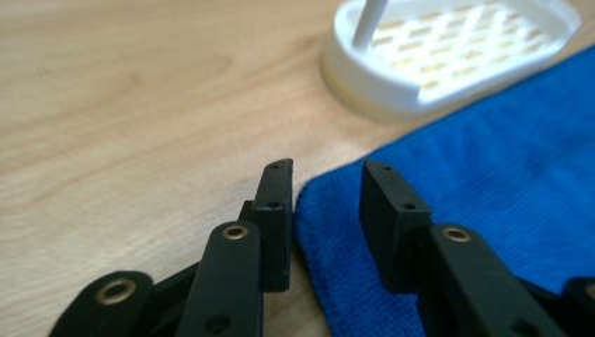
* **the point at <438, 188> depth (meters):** 0.128
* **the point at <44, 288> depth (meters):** 0.087
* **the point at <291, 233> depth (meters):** 0.084
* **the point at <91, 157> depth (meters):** 0.111
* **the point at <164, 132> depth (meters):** 0.122
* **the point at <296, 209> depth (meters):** 0.101
